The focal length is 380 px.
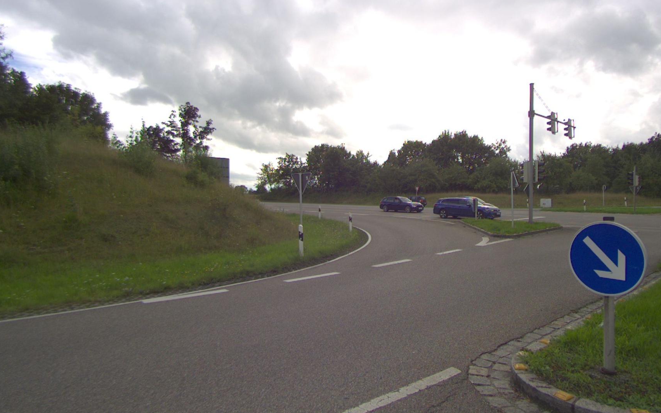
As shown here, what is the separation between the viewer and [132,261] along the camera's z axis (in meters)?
10.6

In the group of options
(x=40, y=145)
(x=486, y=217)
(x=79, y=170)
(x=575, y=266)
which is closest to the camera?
(x=575, y=266)

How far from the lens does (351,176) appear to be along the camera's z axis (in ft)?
238

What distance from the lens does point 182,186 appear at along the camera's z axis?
17.0 meters

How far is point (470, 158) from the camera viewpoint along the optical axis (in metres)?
72.1

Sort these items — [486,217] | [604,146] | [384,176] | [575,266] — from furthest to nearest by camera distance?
[604,146], [384,176], [486,217], [575,266]

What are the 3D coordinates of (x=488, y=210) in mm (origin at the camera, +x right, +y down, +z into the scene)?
(10642, 287, 25266)

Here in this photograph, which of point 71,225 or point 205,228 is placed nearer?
point 71,225

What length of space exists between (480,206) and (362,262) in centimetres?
1745

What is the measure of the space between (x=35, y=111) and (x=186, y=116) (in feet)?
36.3

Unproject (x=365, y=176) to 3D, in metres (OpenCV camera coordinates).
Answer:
(6.63, -5.47, 70.60)

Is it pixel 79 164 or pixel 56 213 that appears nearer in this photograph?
pixel 56 213

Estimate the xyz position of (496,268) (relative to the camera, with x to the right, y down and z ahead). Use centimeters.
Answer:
(399, 142, 900)

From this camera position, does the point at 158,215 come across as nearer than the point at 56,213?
No

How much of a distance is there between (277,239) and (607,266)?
14697mm

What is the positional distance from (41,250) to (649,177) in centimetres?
6889

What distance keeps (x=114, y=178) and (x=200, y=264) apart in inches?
282

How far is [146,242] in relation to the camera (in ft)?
39.5

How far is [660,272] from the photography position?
6.96m

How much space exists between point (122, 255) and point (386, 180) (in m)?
57.1

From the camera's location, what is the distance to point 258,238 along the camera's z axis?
15899 millimetres

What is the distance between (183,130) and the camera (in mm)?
30996

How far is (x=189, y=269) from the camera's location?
994cm
